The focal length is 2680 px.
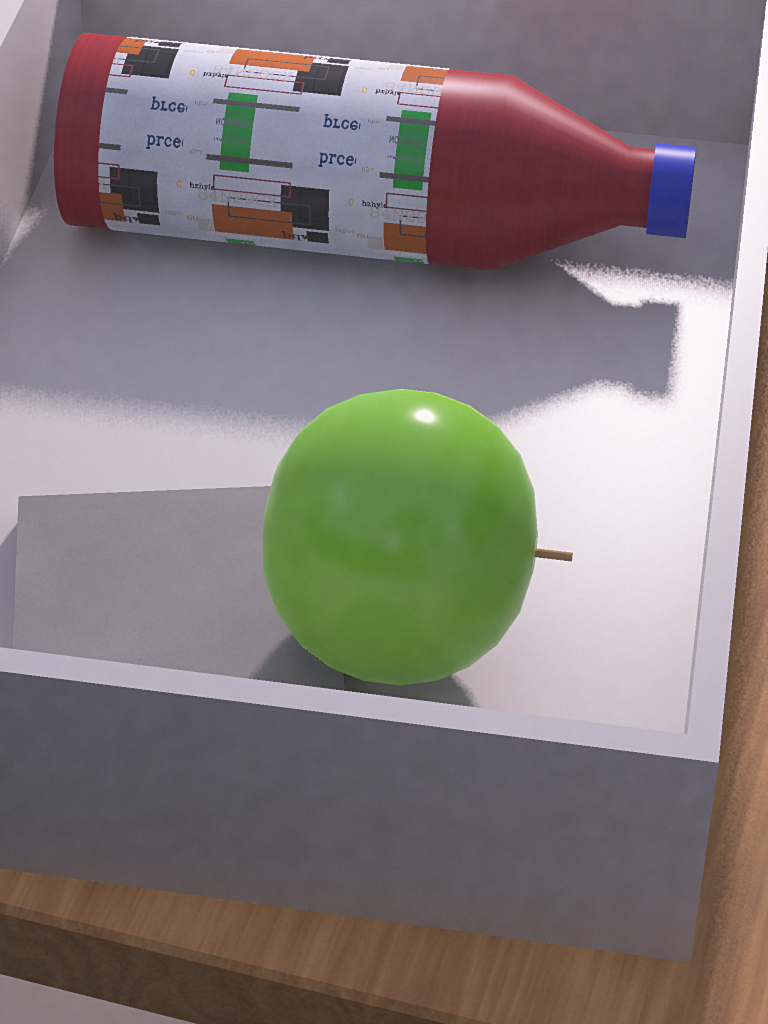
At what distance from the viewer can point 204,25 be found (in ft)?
3.16

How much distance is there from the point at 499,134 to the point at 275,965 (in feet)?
0.98

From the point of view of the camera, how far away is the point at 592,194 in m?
0.87

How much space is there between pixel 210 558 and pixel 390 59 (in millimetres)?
257

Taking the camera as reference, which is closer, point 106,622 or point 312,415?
point 106,622

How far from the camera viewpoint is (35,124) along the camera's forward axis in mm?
924

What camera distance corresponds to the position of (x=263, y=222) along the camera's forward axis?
878mm

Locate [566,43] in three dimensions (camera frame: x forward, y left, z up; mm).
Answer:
(944, -64, 165)

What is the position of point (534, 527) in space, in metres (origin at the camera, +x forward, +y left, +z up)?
(0.724, -0.041, -0.004)

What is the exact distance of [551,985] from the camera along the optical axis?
680mm

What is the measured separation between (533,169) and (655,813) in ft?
0.91

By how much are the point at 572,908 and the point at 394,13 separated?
0.39 meters

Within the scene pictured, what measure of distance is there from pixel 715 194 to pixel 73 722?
0.37 metres

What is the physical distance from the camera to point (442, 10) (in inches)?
37.15

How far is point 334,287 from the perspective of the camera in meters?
0.89

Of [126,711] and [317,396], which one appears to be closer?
[126,711]

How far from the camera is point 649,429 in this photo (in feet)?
2.76

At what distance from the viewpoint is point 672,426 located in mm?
842

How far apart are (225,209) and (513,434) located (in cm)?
12.5

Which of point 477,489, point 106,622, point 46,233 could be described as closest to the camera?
point 477,489

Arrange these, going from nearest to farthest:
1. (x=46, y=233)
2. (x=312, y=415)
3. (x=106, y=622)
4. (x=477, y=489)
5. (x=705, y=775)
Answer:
1. (x=705, y=775)
2. (x=477, y=489)
3. (x=106, y=622)
4. (x=312, y=415)
5. (x=46, y=233)

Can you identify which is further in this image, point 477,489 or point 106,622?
point 106,622

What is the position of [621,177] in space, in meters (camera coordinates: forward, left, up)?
(0.870, -0.077, 0.109)
